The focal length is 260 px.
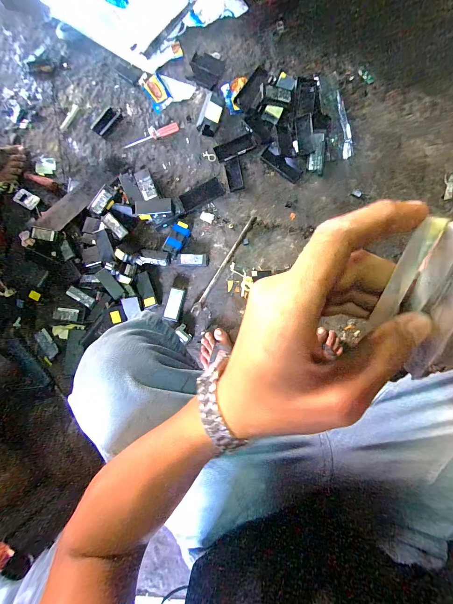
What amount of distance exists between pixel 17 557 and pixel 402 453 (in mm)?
642

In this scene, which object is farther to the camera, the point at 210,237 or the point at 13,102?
the point at 13,102

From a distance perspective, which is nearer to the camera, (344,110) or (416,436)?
(416,436)

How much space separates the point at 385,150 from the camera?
756 millimetres

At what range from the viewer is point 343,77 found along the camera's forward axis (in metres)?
0.811

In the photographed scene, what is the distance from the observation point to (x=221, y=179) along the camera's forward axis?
2.596 ft

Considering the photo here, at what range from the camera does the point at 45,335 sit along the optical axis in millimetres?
726

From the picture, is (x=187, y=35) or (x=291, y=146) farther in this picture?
(x=187, y=35)

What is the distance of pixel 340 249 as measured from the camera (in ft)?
0.396

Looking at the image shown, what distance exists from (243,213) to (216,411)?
692 millimetres

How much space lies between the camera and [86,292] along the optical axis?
0.738 metres

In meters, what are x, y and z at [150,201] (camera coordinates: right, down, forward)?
(-0.222, -0.293, 0.771)

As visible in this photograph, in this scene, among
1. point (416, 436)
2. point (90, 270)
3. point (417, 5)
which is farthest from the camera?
point (417, 5)

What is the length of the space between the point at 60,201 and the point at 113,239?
0.792 feet

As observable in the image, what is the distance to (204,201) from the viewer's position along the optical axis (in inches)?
30.91

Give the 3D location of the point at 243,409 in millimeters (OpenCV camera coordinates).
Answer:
(10, 65, 159)

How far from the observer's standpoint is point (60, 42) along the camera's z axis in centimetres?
87.1

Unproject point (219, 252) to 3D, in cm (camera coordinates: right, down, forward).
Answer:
(-2.1, -14.3, 76.7)

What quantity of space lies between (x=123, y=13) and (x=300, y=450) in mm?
1306

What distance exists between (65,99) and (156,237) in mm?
597

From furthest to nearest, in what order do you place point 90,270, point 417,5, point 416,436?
point 417,5, point 90,270, point 416,436

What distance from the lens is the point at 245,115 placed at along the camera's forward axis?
0.792 m
